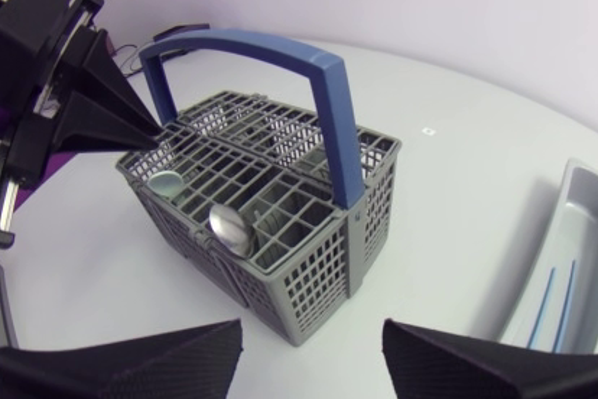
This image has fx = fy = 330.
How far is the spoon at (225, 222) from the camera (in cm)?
19.7
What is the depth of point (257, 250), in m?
0.193
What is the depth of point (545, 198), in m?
0.342
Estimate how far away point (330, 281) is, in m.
0.243
